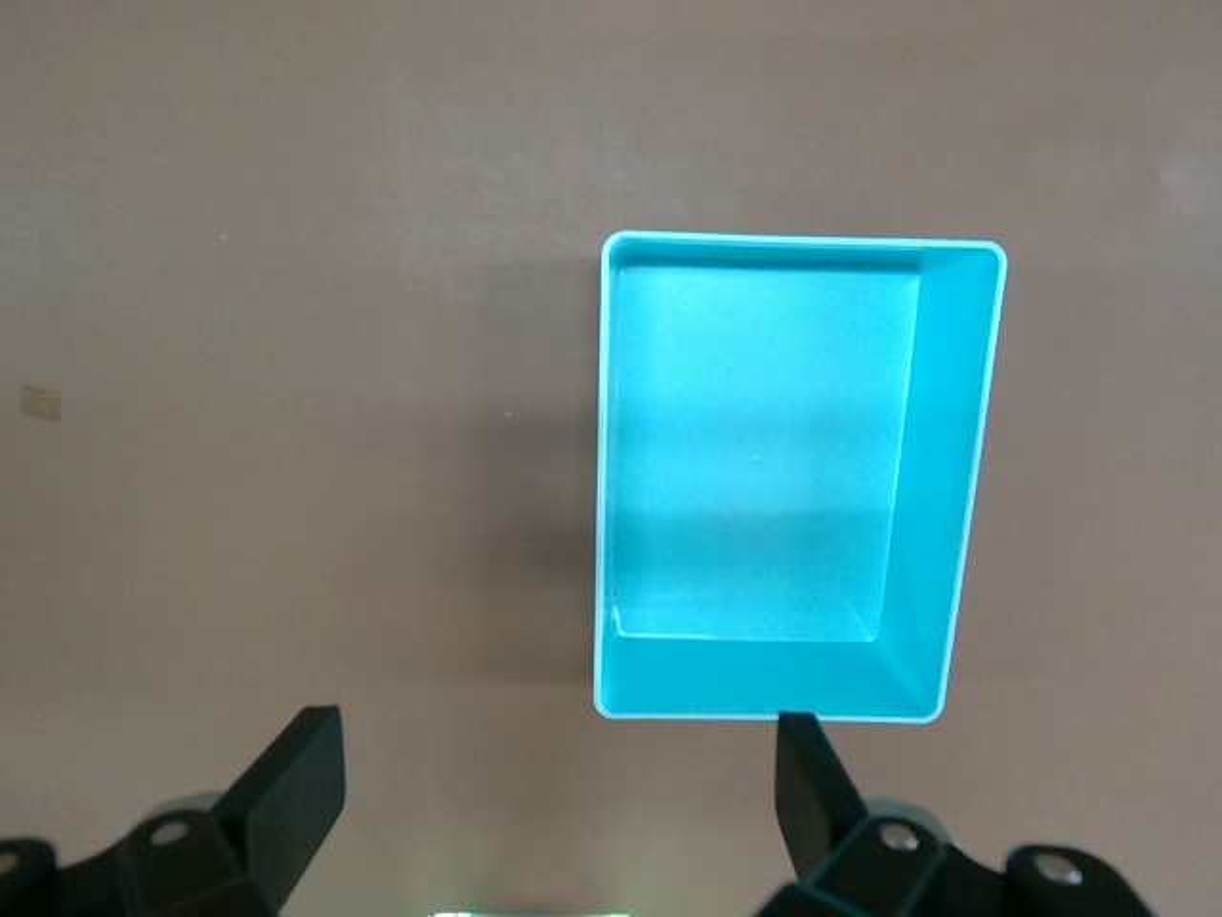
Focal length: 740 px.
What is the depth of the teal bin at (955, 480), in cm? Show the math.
Actual span ~ 26.1 cm
Edge pixels: (599, 474), (977, 481)
Apparent span = sqrt((977 - 599)**2 + (481 - 474)**2) = 378 px
Distance from the camera = focal length * actual span / apparent span = 740 * 26.1 / 378 = 51.1 cm
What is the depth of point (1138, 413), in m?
0.56
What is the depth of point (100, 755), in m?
0.62
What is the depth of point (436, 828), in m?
0.64
